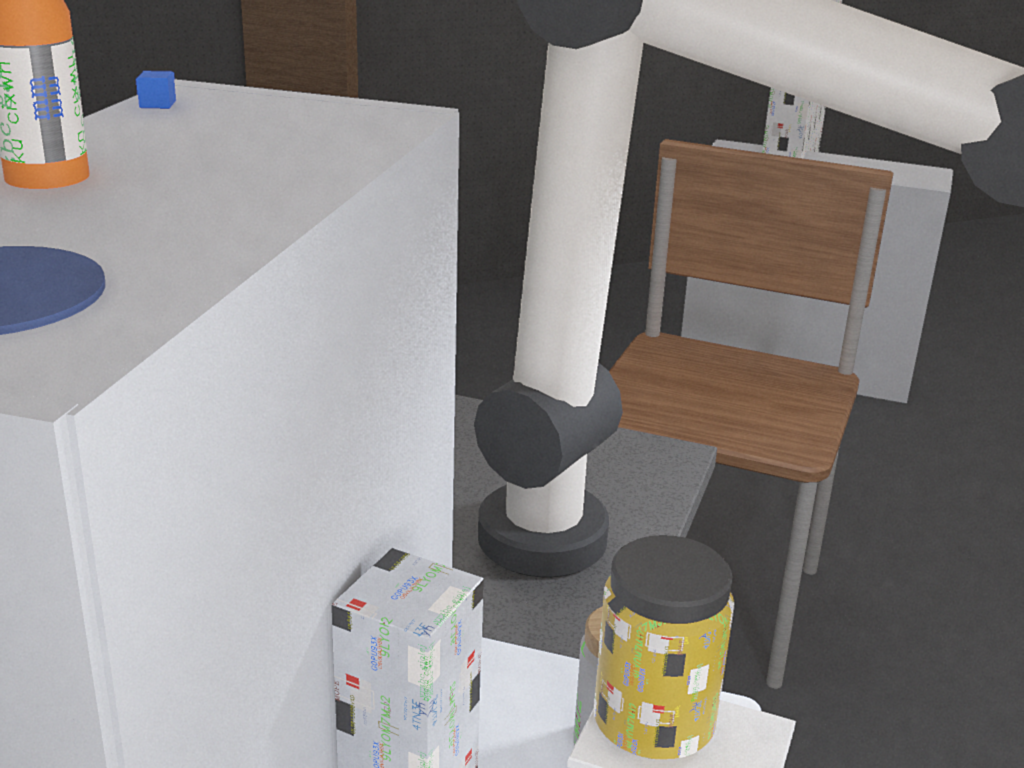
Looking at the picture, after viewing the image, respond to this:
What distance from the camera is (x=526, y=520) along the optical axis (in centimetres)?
113.6

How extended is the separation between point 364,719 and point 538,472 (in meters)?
0.347

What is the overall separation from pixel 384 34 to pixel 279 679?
9.580 ft

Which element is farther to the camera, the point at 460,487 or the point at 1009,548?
the point at 1009,548

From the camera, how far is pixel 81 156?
0.700 m

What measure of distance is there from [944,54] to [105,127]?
60.4 cm

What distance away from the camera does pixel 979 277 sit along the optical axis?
4035mm

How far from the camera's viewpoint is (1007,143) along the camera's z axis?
2.953 ft

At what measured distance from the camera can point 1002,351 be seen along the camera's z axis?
11.518 feet

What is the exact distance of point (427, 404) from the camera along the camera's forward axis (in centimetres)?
90.9

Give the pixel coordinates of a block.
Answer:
(156, 90)

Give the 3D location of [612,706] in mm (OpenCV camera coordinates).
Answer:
(58, 185, 695)

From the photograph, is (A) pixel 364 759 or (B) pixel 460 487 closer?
(A) pixel 364 759

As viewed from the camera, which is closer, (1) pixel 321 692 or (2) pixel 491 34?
(1) pixel 321 692

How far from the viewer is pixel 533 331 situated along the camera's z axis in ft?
3.441

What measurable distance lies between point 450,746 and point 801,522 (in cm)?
131.5

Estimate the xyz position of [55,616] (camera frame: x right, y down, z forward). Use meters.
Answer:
(-0.187, 0.095, 0.494)

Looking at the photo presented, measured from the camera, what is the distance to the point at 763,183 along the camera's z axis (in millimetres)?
2204
